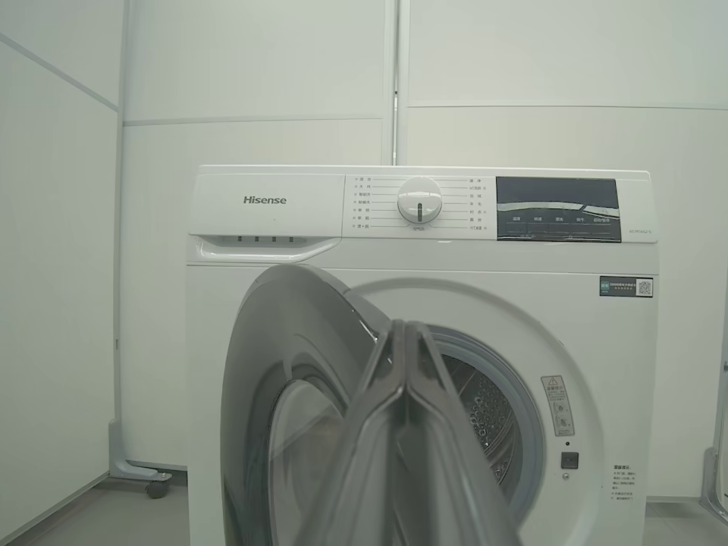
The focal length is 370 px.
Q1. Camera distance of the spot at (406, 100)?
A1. 95.7 cm

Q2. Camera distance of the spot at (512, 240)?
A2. 42.1 cm

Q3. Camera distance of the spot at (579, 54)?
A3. 88.5 cm

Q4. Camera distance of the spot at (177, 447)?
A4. 110.4 cm

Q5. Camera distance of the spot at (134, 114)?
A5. 107.6 cm

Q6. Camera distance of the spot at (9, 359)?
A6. 83.2 cm

